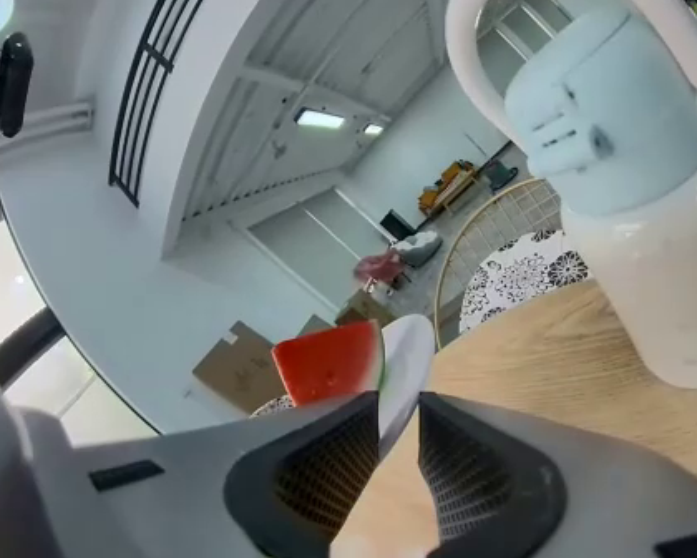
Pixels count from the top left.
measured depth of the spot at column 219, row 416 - 77 in.
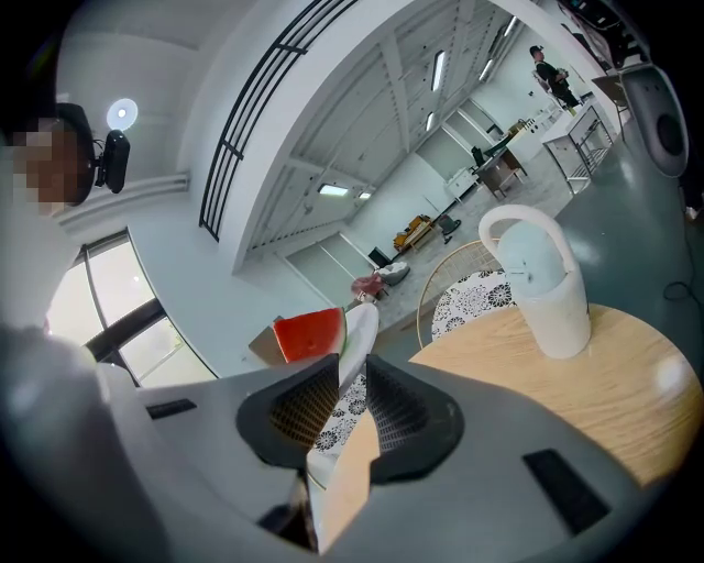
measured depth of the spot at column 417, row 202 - 213 in.
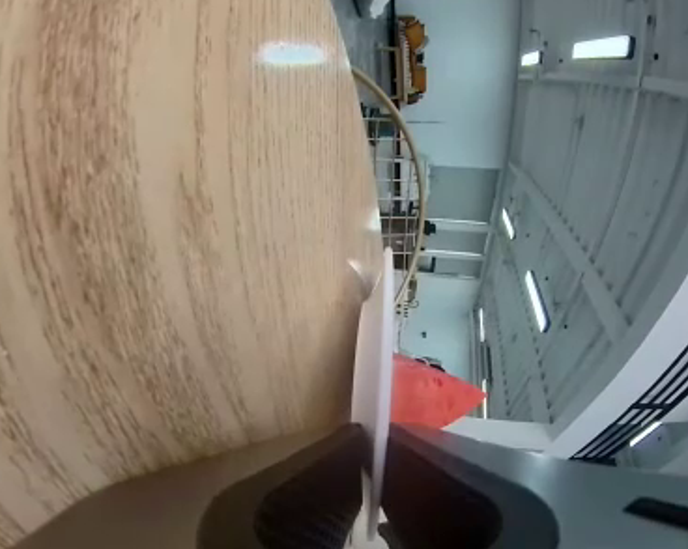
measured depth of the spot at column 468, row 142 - 207 in.
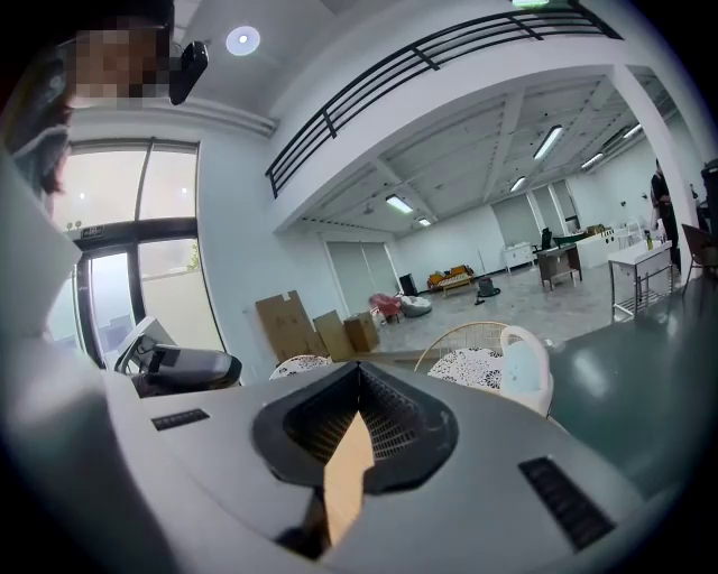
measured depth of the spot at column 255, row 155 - 104 in.
